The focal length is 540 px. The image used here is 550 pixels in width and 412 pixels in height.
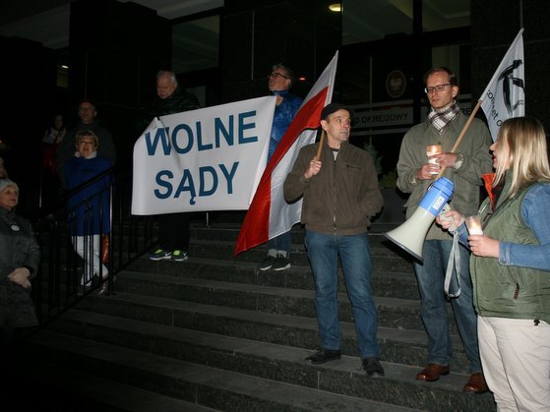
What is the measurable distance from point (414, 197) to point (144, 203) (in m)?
3.79

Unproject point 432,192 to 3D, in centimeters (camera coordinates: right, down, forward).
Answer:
(81, -7, 279)

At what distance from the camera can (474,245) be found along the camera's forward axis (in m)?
2.51

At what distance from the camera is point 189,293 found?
235 inches

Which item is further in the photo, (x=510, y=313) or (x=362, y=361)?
(x=362, y=361)

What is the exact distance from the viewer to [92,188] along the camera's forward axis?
6.80 meters

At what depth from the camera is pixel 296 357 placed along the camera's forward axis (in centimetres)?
442

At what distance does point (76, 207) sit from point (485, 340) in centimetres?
516

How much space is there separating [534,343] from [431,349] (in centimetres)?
135

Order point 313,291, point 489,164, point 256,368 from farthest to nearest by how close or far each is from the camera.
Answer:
point 313,291, point 256,368, point 489,164

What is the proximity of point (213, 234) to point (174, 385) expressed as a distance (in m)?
2.82

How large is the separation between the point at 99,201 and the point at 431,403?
14.7ft

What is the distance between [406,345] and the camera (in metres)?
4.12

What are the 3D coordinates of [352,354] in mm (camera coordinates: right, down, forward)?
(632, 1208, 4405)

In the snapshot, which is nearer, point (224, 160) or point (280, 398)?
point (280, 398)

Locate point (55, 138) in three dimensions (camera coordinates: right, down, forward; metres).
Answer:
(-4.27, -1.32, 10.60)

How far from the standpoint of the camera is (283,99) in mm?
5691

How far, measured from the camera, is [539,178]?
252cm

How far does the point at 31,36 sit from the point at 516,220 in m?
13.9

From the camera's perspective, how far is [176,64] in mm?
12660

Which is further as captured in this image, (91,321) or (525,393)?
(91,321)

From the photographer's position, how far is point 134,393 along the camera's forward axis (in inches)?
183

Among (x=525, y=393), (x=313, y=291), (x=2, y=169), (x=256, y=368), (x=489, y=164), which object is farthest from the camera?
(x=2, y=169)
